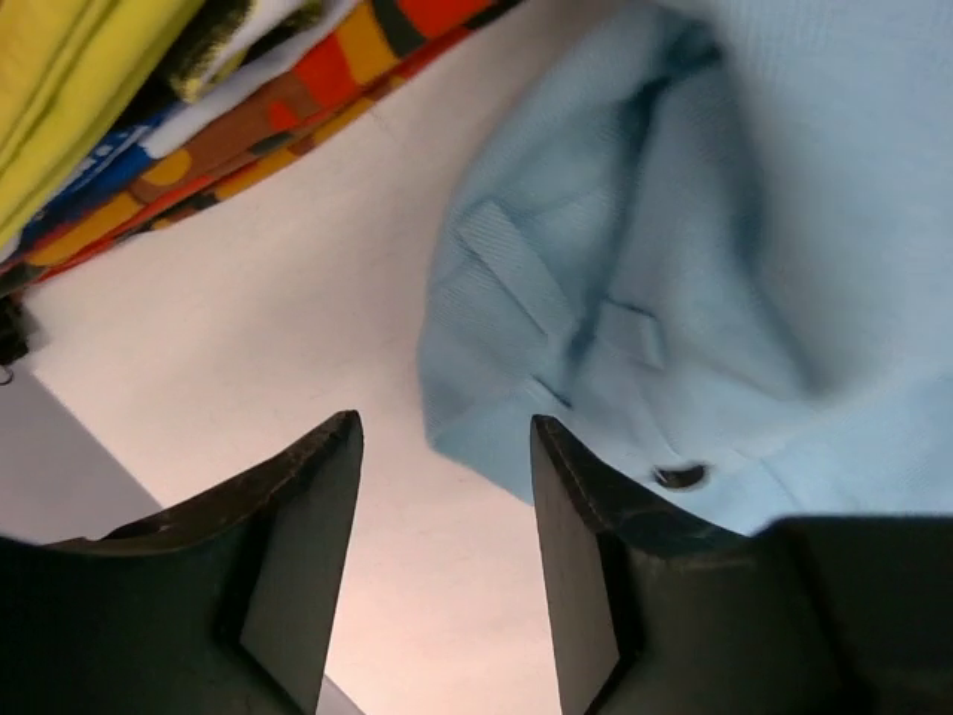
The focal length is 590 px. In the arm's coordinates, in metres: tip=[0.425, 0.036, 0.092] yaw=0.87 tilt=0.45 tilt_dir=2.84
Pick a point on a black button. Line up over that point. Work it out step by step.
Black button: at (670, 477)
Where the gripper would land: (480, 340)
Gap right in the image ~ 0.064 m
Gap up in the image ~ -0.036 m
Image right, in the arm's axes = (cos(yaw), sin(yaw)) = (cos(0.87), sin(0.87)) = (0.645, 0.764)
Image up, in the arm's axes = (-sin(yaw), cos(yaw)) = (-0.764, 0.645)
Move = gap right * image right + gap up * image up = 0.064 * (0.645, 0.764) + (-0.036) * (-0.764, 0.645) = (0.069, 0.026) m
Goal = tip + move = (0.425, 0.036) + (0.069, 0.026) = (0.494, 0.062) m
Distance to move = sqrt(0.069**2 + 0.026**2) = 0.074 m
Already lined up (within 0.02 m)? 0.074 >= 0.02, so no
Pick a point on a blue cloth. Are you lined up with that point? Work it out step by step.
Blue cloth: at (657, 289)
Where the gripper would land: (480, 340)
Gap right in the image ~ 0.051 m
Gap up in the image ~ 0.028 m
Image right, in the arm's axes = (cos(yaw), sin(yaw)) = (cos(0.87), sin(0.87)) = (0.645, 0.764)
Image up, in the arm's axes = (-sin(yaw), cos(yaw)) = (-0.764, 0.645)
Move = gap right * image right + gap up * image up = 0.051 * (0.645, 0.764) + 0.028 * (-0.764, 0.645) = (0.012, 0.057) m
Goal = tip + move = (0.425, 0.036) + (0.012, 0.057) = (0.437, 0.093) m
Distance to move = sqrt(0.012**2 + 0.057**2) = 0.058 m
Lined up (within 0.02 m)? 0.058 >= 0.02, so no
